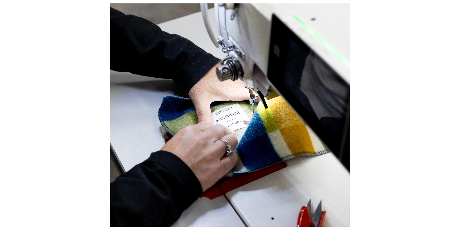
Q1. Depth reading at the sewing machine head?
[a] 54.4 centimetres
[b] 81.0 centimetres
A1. b

